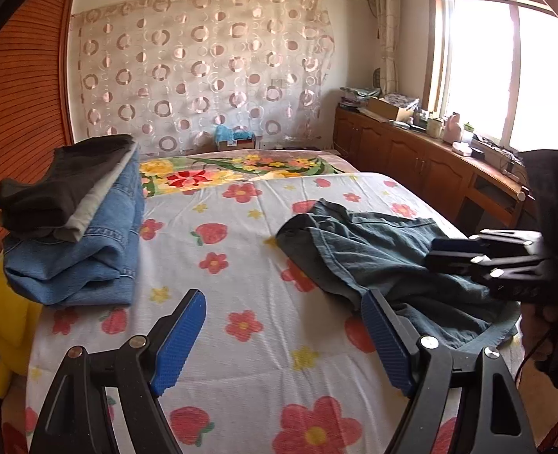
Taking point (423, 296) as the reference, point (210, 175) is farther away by 88 cm.
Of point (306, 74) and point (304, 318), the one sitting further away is point (306, 74).
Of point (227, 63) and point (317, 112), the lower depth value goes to point (227, 63).
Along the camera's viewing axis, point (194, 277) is 26 cm out.
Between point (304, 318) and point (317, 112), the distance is 210 cm.
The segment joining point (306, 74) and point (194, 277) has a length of 203 cm.
